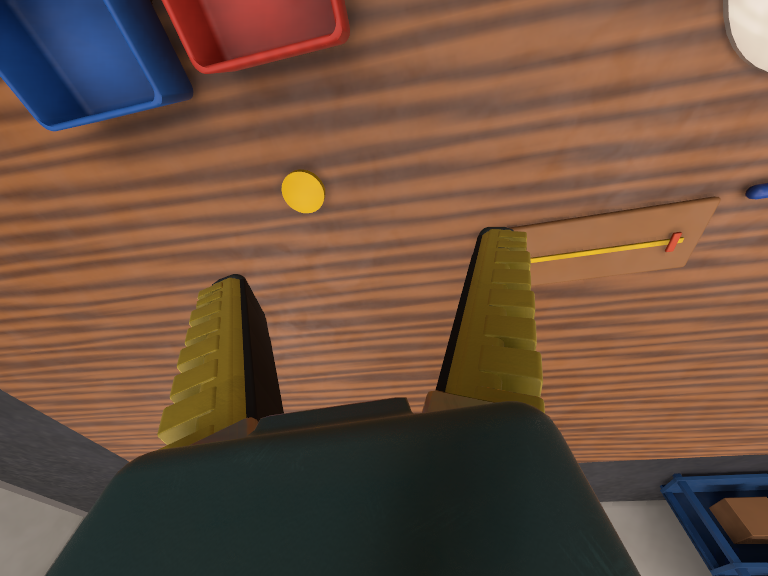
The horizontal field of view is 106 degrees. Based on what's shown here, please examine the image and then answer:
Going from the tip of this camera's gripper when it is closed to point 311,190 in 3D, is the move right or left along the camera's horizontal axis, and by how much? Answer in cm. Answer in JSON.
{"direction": "left", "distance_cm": 5.8}

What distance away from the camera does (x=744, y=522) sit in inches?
93.48

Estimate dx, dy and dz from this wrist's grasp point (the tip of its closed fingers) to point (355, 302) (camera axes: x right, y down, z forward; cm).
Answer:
(-2.6, 2.4, 22.8)

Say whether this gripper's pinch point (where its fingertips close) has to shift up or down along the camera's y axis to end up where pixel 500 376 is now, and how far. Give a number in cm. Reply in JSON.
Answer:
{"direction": "down", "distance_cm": 2.5}

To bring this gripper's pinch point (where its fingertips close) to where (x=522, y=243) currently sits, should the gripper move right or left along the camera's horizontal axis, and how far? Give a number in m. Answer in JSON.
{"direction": "right", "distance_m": 0.062}

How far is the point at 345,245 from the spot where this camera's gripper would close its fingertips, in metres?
0.184

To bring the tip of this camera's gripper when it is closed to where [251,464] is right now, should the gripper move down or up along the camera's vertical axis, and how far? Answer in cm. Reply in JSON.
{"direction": "down", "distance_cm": 3.4}

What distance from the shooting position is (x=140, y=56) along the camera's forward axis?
0.183 metres

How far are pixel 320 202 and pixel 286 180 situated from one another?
3.5 cm

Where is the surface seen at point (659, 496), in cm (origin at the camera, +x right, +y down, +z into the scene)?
(289.2, 218.9, 304.2)

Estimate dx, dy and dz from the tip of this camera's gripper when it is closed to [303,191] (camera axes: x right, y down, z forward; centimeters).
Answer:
(-6.5, -8.5, 13.0)

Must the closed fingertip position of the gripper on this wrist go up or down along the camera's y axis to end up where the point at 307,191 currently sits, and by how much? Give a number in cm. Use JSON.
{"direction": "up", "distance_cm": 8.5}

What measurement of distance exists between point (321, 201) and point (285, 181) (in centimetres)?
3.6

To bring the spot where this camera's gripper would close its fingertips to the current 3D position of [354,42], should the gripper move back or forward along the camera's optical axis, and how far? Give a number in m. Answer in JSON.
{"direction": "forward", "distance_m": 0.070}

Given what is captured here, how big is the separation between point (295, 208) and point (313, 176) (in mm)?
38

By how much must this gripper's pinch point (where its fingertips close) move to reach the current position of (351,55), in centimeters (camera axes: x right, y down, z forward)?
(-1.4, -16.7, 7.5)

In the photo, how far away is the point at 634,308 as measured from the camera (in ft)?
1.193

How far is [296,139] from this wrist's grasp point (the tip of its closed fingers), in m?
0.179

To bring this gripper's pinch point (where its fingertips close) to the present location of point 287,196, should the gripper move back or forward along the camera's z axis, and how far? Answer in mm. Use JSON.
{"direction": "forward", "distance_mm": 135}

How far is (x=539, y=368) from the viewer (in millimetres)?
63
